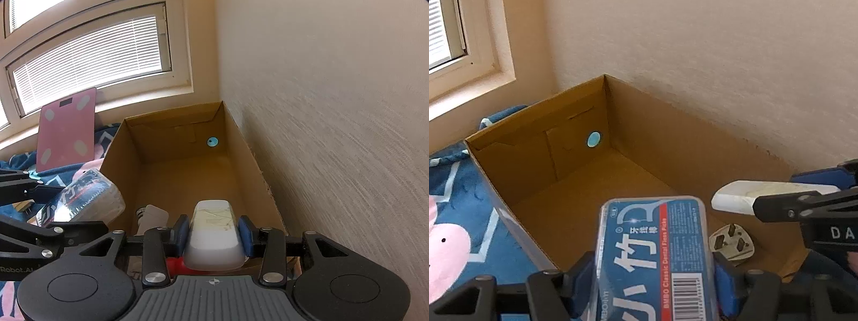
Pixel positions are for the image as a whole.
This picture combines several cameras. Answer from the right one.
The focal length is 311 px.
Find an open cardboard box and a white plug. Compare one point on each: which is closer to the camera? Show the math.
Open cardboard box: pixel (575, 186), depth ≈ 42.9 cm
White plug: pixel (732, 246), depth ≈ 33.3 cm
Depths: 33.3 < 42.9
Closer: white plug
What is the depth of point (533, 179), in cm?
39.9
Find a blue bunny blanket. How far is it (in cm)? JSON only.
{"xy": [431, 251], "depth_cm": 33.6}
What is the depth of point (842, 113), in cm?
26.3
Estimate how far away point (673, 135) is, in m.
0.374
